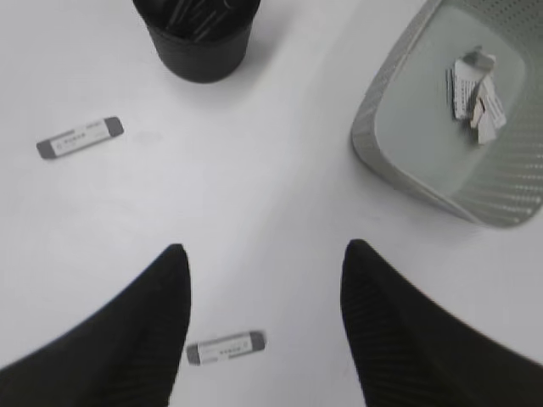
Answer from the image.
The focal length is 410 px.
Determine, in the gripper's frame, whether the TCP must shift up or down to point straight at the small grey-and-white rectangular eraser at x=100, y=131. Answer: It's down.
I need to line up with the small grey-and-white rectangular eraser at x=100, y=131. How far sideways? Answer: Probably 13.2 centimeters left.
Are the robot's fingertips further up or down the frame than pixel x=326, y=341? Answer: In the frame, the robot's fingertips appear further up.
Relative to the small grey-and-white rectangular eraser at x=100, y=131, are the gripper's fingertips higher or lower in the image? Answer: The gripper's fingertips are lower in the image.
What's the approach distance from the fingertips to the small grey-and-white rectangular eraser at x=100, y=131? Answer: The small grey-and-white rectangular eraser at x=100, y=131: 23.0 centimeters.
